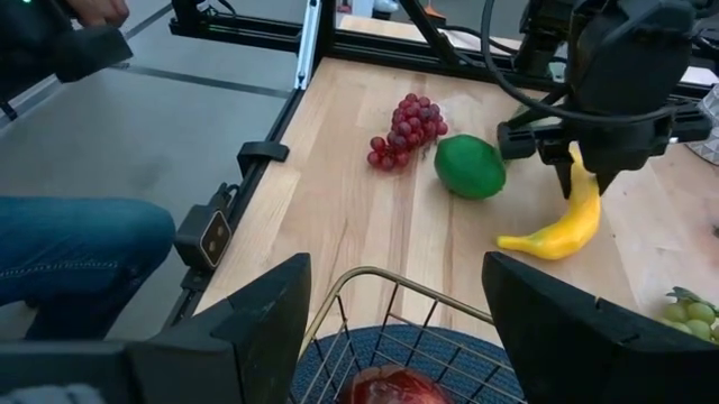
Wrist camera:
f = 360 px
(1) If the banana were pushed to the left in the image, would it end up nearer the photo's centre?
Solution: Yes
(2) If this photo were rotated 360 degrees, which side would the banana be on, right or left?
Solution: Right
